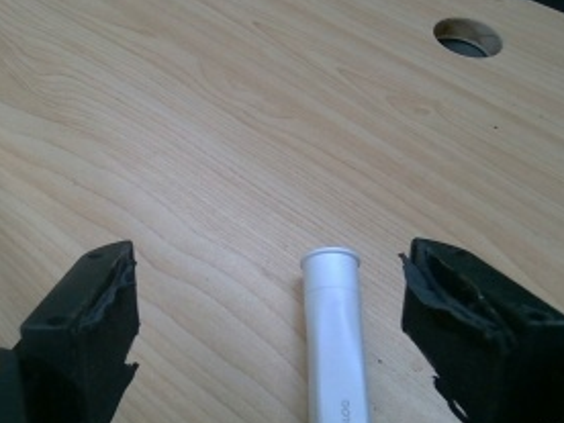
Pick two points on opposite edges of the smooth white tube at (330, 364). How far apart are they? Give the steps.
True size ≈ 2.1 cm
Opposite edges: (310, 366), (365, 363)
Apparent size = √((365 − 310)² + (366 − 363)²) = 55 px
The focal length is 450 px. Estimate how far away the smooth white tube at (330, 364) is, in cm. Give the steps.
Depth = focal length × true size ÷ apparent size = 450 × 2.1 ÷ 55 = 17.2 cm
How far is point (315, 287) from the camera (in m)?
0.186
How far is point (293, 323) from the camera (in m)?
0.199
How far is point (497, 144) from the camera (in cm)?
26.6
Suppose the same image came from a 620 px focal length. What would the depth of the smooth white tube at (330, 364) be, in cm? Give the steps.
Depth = focal length × true size ÷ apparent size = 620 × 2.1 ÷ 55 = 23.7 cm
